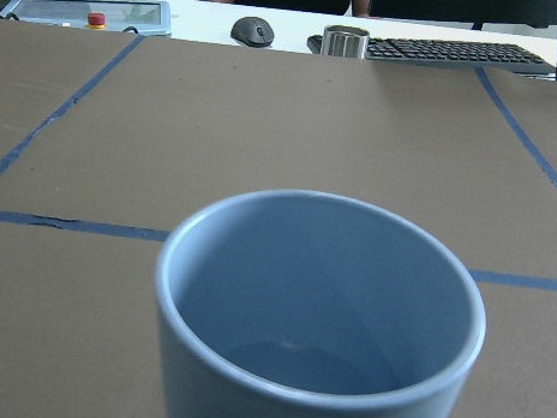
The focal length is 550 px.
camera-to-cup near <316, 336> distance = 19 centimeters
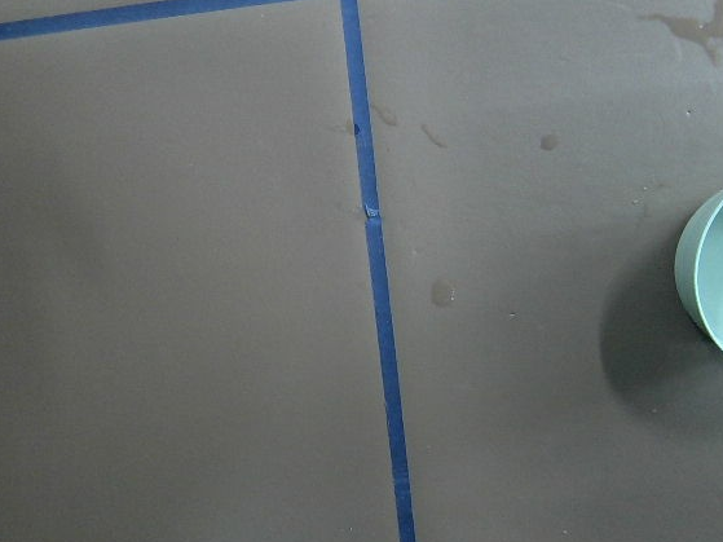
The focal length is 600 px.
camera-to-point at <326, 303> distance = 36 centimeters
